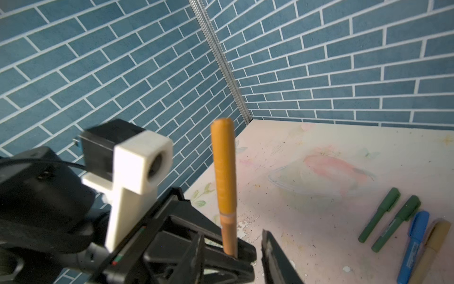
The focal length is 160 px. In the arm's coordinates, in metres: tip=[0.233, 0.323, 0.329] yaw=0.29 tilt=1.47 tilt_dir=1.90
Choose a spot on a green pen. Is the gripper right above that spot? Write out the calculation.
Green pen: pixel (393, 195)
Spot straight below the gripper: (254, 270)
Offset right in the picture ≈ 0.241 m
Offset up in the picture ≈ 0.176 m
Picture right, in the arm's axes = (cos(yaw), sin(yaw)) = (cos(0.29), sin(0.29)) = (0.958, 0.286)
Picture up, in the arm's axes = (-sin(yaw), cos(yaw)) = (-0.286, 0.958)
Move = offset right · picture right + offset up · picture up = 0.241 · (0.958, 0.286) + 0.176 · (-0.286, 0.958) = (0.181, 0.238) m
Goal = tip + move = (0.233, 0.323) + (0.181, 0.238) = (0.414, 0.561) m
Length of the move = √(0.181² + 0.238²) = 0.299 m
Lined up (within 0.02 m)? 0.299 ≥ 0.02, so no
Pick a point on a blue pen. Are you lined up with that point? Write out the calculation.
Blue pen: pixel (420, 222)
Spot straight below the gripper: (254, 270)
Offset right in the picture ≈ 0.242 m
Offset up in the picture ≈ 0.120 m
Picture right, in the arm's axes = (cos(yaw), sin(yaw)) = (cos(0.29), sin(0.29)) = (0.958, 0.286)
Picture up, in the arm's axes = (-sin(yaw), cos(yaw)) = (-0.286, 0.958)
Move = offset right · picture right + offset up · picture up = 0.242 · (0.958, 0.286) + 0.120 · (-0.286, 0.958) = (0.198, 0.184) m
Goal = tip + move = (0.233, 0.323) + (0.198, 0.184) = (0.431, 0.507) m
Length of the move = √(0.198² + 0.184²) = 0.270 m
Lined up (within 0.02 m)? 0.270 ≥ 0.02, so no
